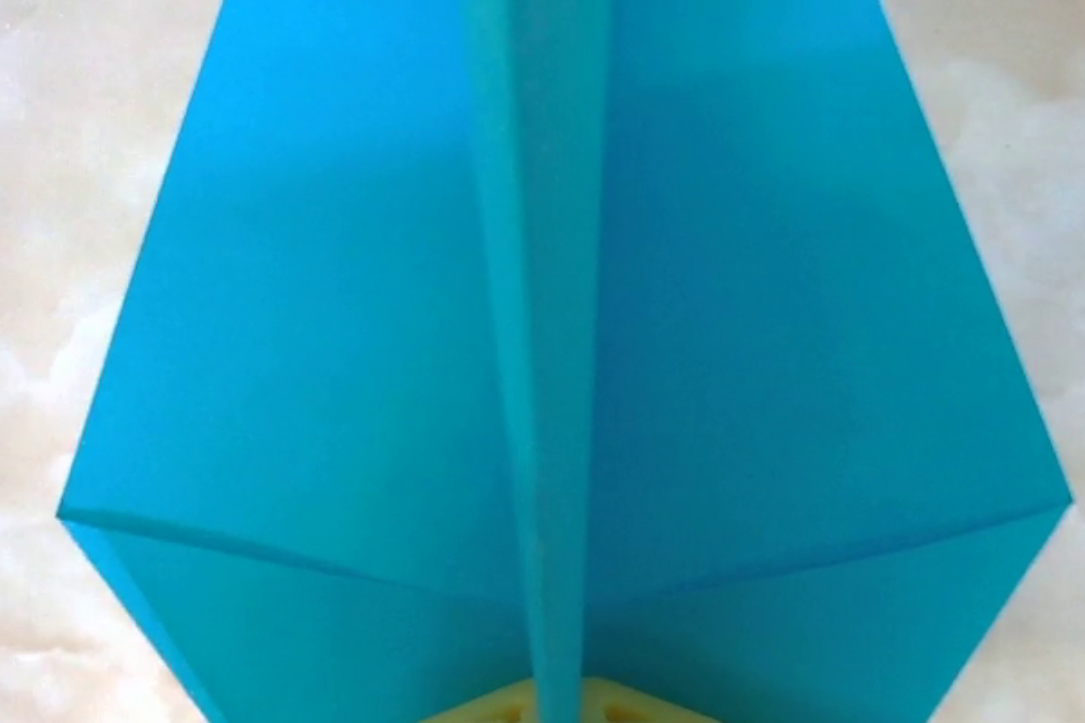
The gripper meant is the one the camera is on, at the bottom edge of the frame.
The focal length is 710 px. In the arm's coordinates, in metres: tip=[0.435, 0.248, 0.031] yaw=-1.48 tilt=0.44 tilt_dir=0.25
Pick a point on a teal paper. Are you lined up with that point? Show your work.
Teal paper: at (621, 474)
Spot straight below the gripper: (576, 661)
Gap right in the picture ~ 0.007 m
Gap up in the picture ~ 0.033 m
Picture right, in the arm's axes = (cos(yaw), sin(yaw)) = (cos(-1.48), sin(-1.48)) = (0.091, -0.996)
Picture up, in the arm's axes = (-sin(yaw), cos(yaw)) = (0.996, 0.091)
Move = gap right * picture right + gap up * picture up = 0.007 * (0.091, -0.996) + 0.033 * (0.996, 0.091) = (0.034, -0.004) m
Target = tip + move = (0.435, 0.248) + (0.034, -0.004) = (0.469, 0.244) m
Distance to move = sqrt(0.034**2 + (-0.004)**2) = 0.034 m
Lined up (within 0.02 m)? 0.034 >= 0.02, so no
